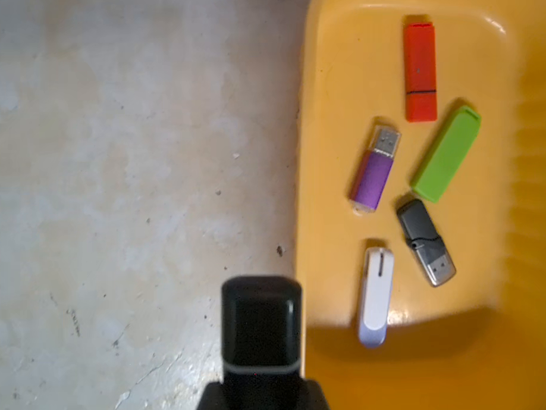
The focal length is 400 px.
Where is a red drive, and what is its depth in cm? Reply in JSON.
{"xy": [419, 31], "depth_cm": 24.2}
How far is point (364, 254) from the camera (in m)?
0.256
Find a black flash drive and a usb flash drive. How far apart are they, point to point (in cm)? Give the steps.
Black flash drive: pixel (419, 229), depth: about 25.1 cm
Usb flash drive: pixel (379, 157), depth: about 24.4 cm
Difference across the image: about 5.0 cm
Depth difference = 25.1 - 24.4 = 0.7 cm
Distance = sqrt(difference across the image^2 + depth difference^2) = sqrt(5.0^2 + 0.7^2) = 5.0 cm
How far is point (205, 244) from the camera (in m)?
0.244
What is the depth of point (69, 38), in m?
0.226
